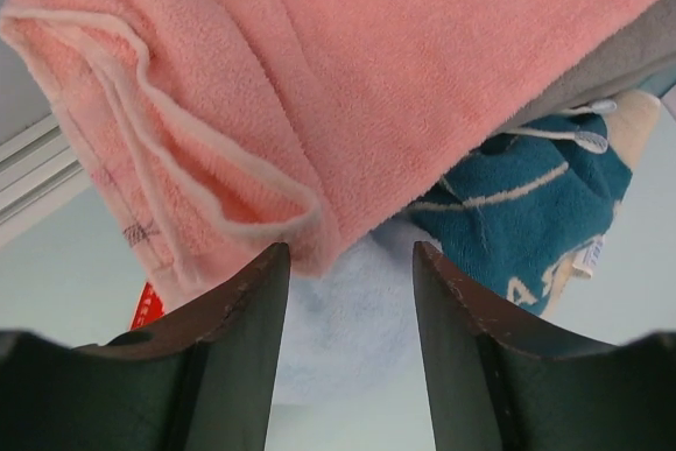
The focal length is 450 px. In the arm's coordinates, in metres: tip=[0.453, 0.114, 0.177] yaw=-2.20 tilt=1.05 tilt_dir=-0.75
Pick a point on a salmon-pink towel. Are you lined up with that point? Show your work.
Salmon-pink towel: at (263, 80)
Spot straight below the gripper: (335, 257)
Error right in the picture ≈ -0.031 m
Error up in the picture ≈ 0.073 m
Picture right, in the arm's axes = (cos(yaw), sin(yaw)) = (cos(-2.20), sin(-2.20)) = (-0.589, -0.808)
Picture up, in the arm's axes = (-sin(yaw), cos(yaw)) = (0.808, -0.589)
Move = error right · picture right + error up · picture up = -0.031 · (-0.589, -0.808) + 0.073 · (0.808, -0.589) = (0.077, -0.018) m
Target = tip + move = (0.453, 0.114) + (0.077, -0.018) = (0.530, 0.096) m
Distance to move = √(0.077² + (-0.018)²) = 0.079 m
Lined up (within 0.02 m)? 0.079 ≥ 0.02, so no
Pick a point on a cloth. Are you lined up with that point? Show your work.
Cloth: at (530, 199)
Spot straight below the gripper: (335, 257)
Error right in the picture ≈ 0.101 m
Error up in the picture ≈ 0.029 m
Picture right, in the arm's axes = (cos(yaw), sin(yaw)) = (cos(-2.20), sin(-2.20)) = (-0.589, -0.808)
Picture up, in the arm's axes = (-sin(yaw), cos(yaw)) = (0.808, -0.589)
Move = error right · picture right + error up · picture up = 0.101 · (-0.589, -0.808) + 0.029 · (0.808, -0.589) = (-0.036, -0.099) m
Target = tip + move = (0.453, 0.114) + (-0.036, -0.099) = (0.417, 0.015) m
Distance to move = √((-0.036)² + (-0.099)²) = 0.105 m
Lined up (within 0.02 m)? 0.105 ≥ 0.02, so no
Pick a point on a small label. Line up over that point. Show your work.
Small label: at (588, 266)
Spot straight below the gripper: (335, 257)
Error right in the picture ≈ 0.183 m
Error up in the picture ≈ -0.004 m
Picture right, in the arm's axes = (cos(yaw), sin(yaw)) = (cos(-2.20), sin(-2.20)) = (-0.589, -0.808)
Picture up, in the arm's axes = (-sin(yaw), cos(yaw)) = (0.808, -0.589)
Move = error right · picture right + error up · picture up = 0.183 · (-0.589, -0.808) + (-0.004) · (0.808, -0.589) = (-0.111, -0.146) m
Target = tip + move = (0.453, 0.114) + (-0.111, -0.146) = (0.342, -0.032) m
Distance to move = √((-0.111)² + (-0.146)²) = 0.183 m
Lined up before moving (within 0.02 m)? 0.183 ≥ 0.02, so no
